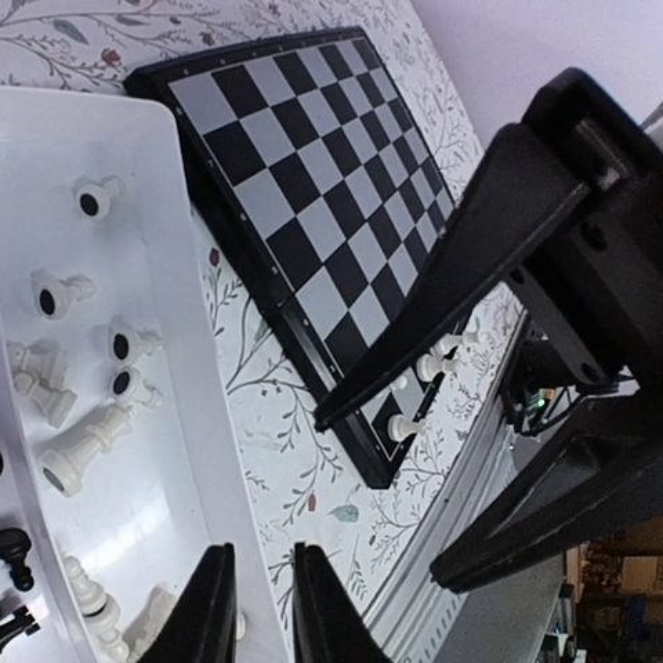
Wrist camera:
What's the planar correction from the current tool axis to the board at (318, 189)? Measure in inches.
Go 1.3 inches right and 1.6 inches up.
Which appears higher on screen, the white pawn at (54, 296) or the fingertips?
The white pawn at (54, 296) is higher in the picture.
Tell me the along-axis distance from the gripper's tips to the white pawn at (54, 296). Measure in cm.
I'd say 9.7 centimetres.
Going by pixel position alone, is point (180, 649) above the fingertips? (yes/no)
No.
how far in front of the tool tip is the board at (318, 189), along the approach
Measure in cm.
Approximately 22.5 centimetres.
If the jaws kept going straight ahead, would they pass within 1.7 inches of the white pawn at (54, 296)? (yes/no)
No.
